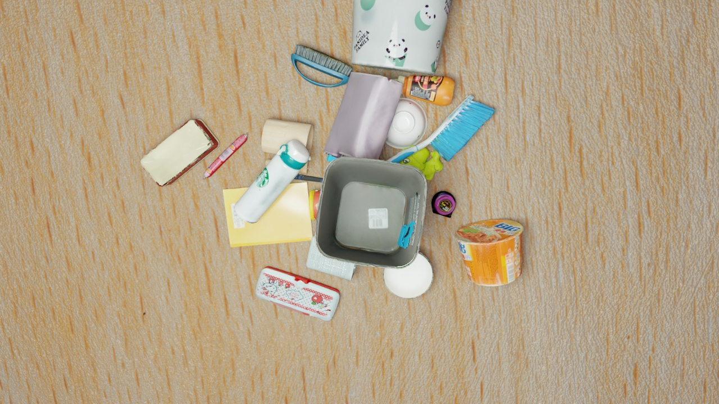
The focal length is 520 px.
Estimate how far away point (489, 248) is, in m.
1.115
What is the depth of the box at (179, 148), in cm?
120.1
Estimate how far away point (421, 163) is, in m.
1.188
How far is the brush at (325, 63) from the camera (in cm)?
117.3
